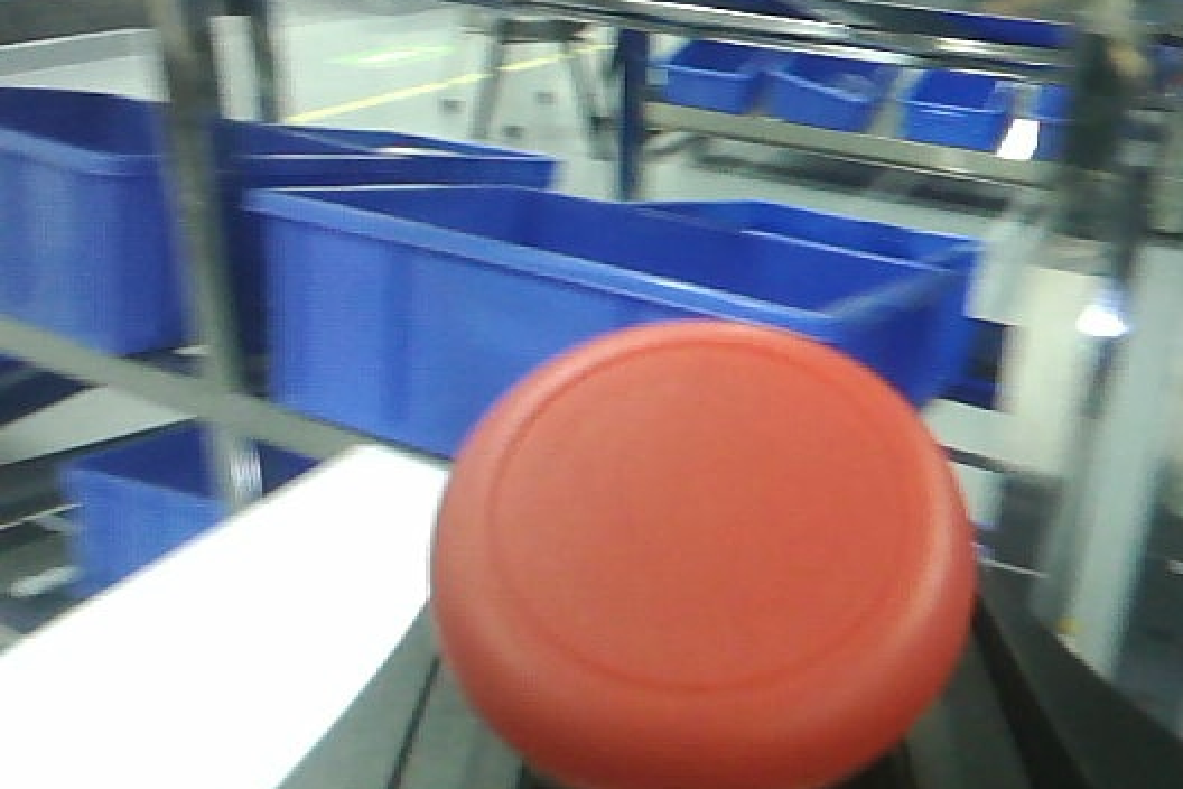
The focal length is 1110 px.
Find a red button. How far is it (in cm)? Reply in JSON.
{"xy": [700, 552], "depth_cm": 7.6}
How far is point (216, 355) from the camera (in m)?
0.903
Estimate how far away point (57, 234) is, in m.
0.928
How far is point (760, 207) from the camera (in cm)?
143.1
